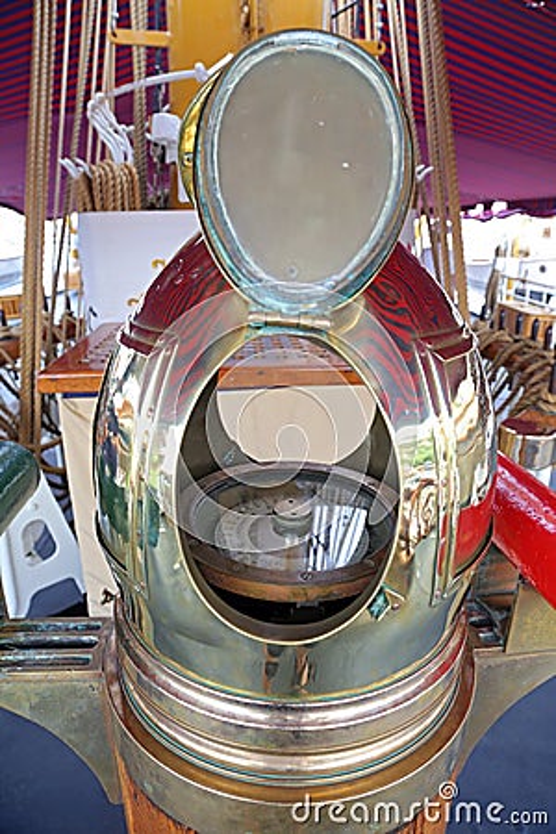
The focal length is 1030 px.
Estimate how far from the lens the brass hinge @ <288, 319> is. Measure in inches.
Close to 33.6 inches.
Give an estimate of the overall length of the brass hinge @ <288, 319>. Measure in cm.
Best guess, 6.8 centimetres.
